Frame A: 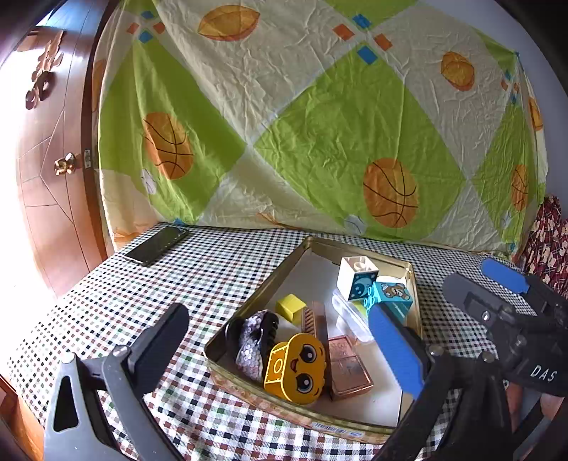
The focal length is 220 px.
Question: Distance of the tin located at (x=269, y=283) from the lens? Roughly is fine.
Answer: ~28 cm

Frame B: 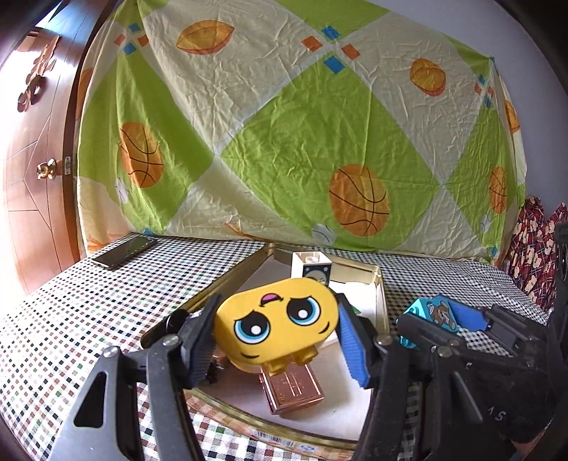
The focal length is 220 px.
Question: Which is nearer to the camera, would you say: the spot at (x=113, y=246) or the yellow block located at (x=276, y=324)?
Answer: the yellow block located at (x=276, y=324)

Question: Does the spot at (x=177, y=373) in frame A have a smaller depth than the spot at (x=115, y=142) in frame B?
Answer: yes

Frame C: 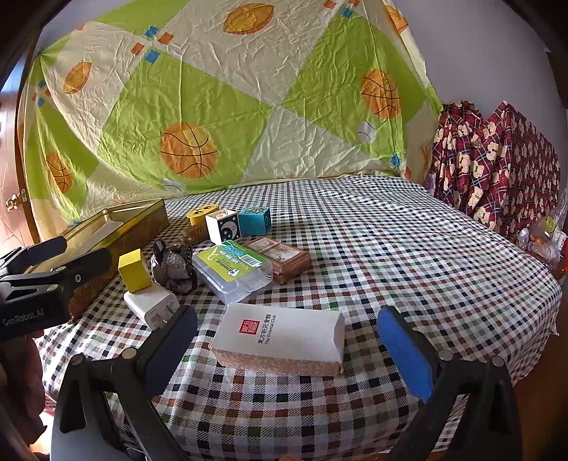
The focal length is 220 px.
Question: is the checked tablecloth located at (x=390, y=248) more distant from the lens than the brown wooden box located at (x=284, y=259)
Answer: yes

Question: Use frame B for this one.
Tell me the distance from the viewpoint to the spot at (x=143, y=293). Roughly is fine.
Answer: ~27 cm

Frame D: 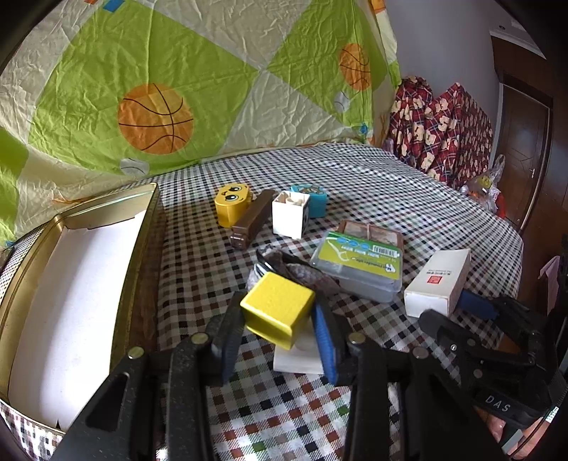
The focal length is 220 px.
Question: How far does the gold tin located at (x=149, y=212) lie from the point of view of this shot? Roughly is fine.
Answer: ~19 cm

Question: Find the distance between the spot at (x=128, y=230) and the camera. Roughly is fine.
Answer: ~24 cm

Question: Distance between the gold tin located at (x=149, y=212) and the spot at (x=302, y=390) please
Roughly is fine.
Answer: ~20 cm

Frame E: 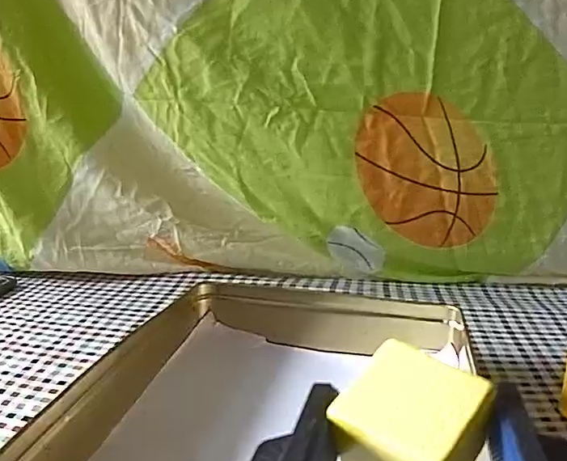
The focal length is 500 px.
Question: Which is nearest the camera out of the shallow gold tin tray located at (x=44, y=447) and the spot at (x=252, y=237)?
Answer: the shallow gold tin tray located at (x=44, y=447)

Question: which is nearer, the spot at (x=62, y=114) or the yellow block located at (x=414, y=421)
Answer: the yellow block located at (x=414, y=421)

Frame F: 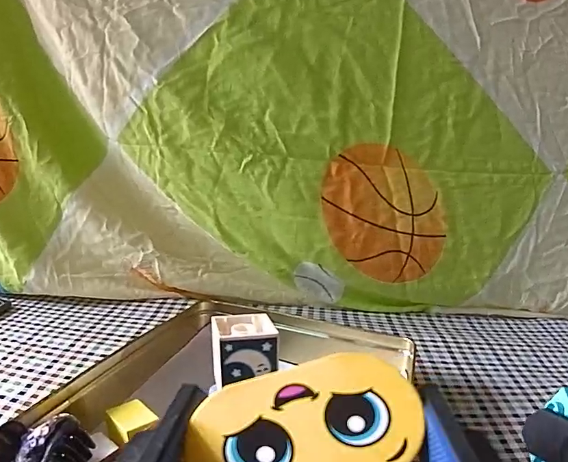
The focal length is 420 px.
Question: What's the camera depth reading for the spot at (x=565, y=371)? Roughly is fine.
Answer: ~36 cm

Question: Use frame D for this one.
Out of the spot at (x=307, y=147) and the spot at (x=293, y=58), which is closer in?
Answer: the spot at (x=293, y=58)

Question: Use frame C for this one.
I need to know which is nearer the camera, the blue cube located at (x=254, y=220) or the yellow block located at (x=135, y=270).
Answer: the yellow block

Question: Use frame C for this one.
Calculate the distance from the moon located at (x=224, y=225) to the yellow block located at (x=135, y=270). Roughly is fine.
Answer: ~12 cm

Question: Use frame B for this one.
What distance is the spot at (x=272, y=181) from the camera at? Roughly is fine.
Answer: ~44 cm

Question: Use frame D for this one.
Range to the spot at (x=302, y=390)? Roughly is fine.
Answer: ~11 cm

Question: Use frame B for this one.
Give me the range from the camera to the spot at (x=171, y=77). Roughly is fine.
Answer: ~34 cm

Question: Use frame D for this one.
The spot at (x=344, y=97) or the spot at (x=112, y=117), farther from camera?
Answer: the spot at (x=344, y=97)

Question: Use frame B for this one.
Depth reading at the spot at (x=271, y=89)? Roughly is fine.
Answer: ~36 cm

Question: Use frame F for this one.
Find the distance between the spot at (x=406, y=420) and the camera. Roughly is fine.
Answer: ~9 cm

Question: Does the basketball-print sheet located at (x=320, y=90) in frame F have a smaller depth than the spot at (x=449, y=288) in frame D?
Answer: no

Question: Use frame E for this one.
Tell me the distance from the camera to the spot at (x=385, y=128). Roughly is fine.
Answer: ~47 cm

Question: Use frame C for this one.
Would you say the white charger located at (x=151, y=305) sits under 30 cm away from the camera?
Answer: yes

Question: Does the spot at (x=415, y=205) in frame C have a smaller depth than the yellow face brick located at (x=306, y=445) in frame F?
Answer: no

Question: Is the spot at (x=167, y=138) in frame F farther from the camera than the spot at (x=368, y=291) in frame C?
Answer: yes

